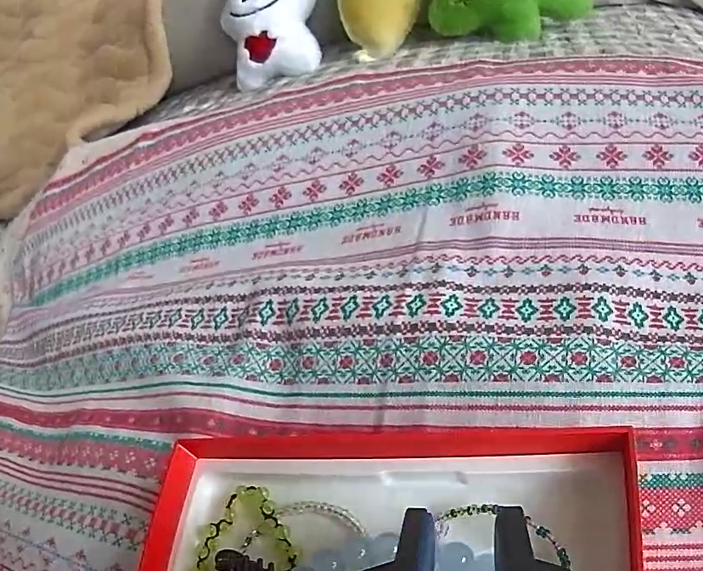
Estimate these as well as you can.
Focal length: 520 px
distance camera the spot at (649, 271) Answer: Close to 242 mm.
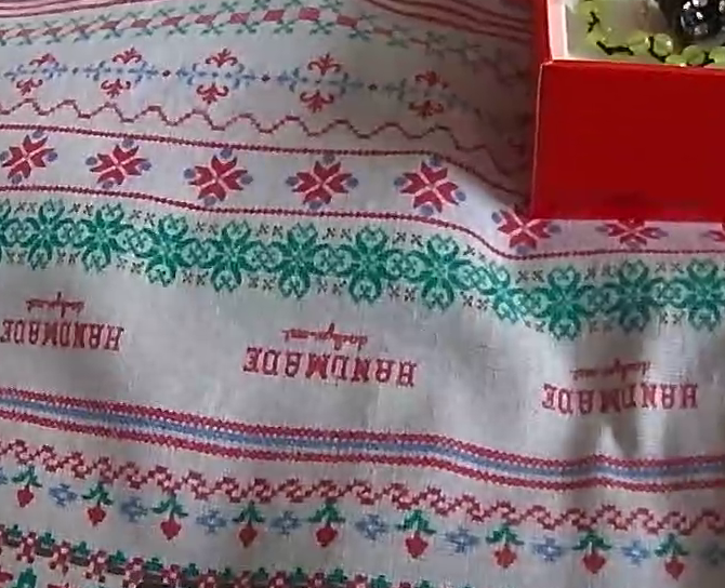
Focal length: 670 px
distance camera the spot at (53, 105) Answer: Close to 229 mm.
